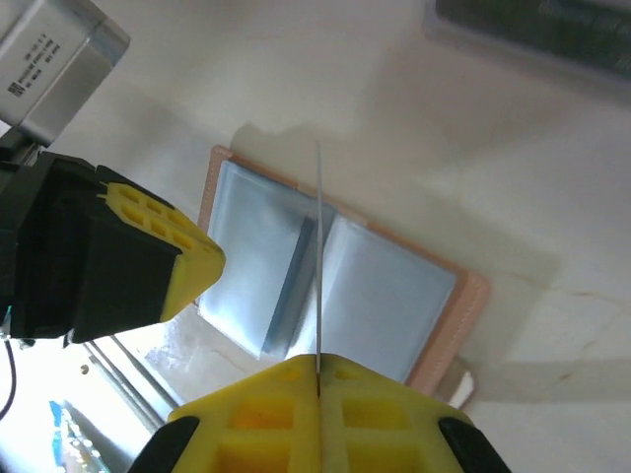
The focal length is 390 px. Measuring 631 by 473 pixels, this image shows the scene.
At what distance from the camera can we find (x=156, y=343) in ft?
0.968

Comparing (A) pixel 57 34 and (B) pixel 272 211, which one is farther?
(B) pixel 272 211

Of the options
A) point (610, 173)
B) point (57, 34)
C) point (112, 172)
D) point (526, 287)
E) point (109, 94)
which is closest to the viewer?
point (57, 34)

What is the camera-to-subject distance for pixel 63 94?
4.63 inches

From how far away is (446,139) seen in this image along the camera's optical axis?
15.6 cm

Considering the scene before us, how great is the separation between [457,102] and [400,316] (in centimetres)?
9.2

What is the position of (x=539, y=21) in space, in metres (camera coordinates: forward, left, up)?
(0.128, -0.076, 0.072)

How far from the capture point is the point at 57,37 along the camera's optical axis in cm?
10.9

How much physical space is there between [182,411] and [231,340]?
190mm

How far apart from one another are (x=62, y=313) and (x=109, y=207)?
0.048 metres

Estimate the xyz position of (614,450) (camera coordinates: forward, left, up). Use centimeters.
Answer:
(14.5, -11.3, -8.1)

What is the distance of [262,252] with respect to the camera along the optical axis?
200 millimetres

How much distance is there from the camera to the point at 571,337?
145mm

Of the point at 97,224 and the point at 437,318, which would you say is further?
the point at 437,318

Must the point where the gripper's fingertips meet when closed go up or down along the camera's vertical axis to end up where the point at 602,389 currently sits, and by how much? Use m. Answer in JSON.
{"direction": "down", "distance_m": 0.024}

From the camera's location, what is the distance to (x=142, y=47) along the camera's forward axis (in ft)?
0.787

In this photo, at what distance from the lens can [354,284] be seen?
0.180 m

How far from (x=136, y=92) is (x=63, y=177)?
123 mm

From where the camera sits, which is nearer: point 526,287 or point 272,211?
point 526,287

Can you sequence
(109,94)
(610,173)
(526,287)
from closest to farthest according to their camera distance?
(610,173) → (526,287) → (109,94)

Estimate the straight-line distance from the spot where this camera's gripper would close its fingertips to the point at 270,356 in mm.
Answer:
129

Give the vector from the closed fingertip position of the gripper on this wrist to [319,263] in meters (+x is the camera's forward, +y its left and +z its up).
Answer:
(0.088, -0.002, 0.021)

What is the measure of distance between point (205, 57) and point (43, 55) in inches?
4.55

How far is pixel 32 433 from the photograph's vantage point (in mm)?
470

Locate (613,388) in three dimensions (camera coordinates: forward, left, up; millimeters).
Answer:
(141, -110, -56)

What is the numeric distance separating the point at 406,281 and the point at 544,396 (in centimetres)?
7.1

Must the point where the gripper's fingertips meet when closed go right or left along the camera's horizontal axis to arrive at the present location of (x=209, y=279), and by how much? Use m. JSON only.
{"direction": "left", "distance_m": 0.051}
